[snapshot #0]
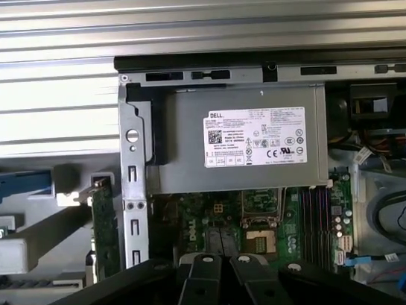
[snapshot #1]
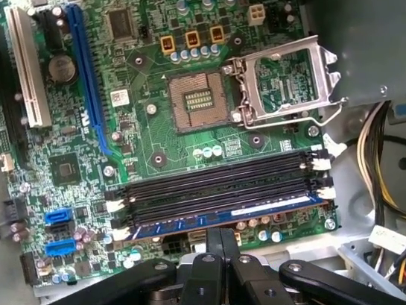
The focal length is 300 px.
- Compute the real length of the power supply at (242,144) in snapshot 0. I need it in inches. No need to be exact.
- 5 in
